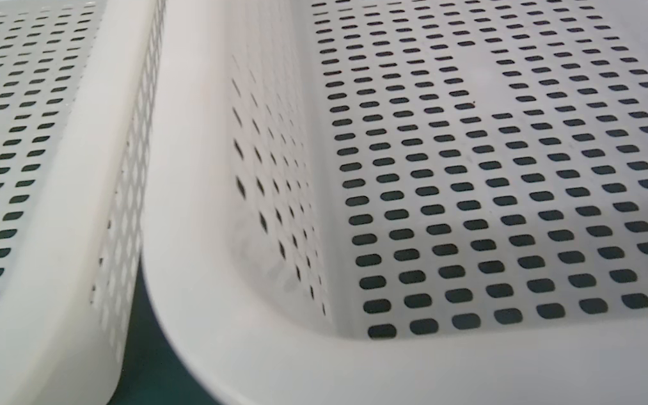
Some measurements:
- Is the spot at x=39, y=304 more distant from the camera than 5 centimeters?
a: No
b: Yes
- b
- what is distance of the spot at x=496, y=187 to the camera
a: 19.9 centimeters
b: 9.4 centimeters
- a
- Please tell me the depth of the spot at x=39, y=272 as seen from the camera.
a: 3.1 centimeters
b: 6.7 centimeters
c: 31.5 centimeters
d: 14.5 centimeters
- b
- camera to the spot at x=15, y=294 distance pls
a: 1.5 centimeters
b: 6.4 centimeters
c: 3.1 centimeters
- b
- Please tell me the depth of the spot at x=454, y=148 as seen from the camera.
a: 21.3 centimeters
b: 39.5 centimeters
- a
- How much distance lies between the spot at x=496, y=187 and the spot at x=454, y=148, point to point?
a: 4.1 centimeters
b: 2.7 centimeters
- b
- The spot at x=357, y=176 is less than 8 centimeters from camera, true?
a: Yes
b: No
- b
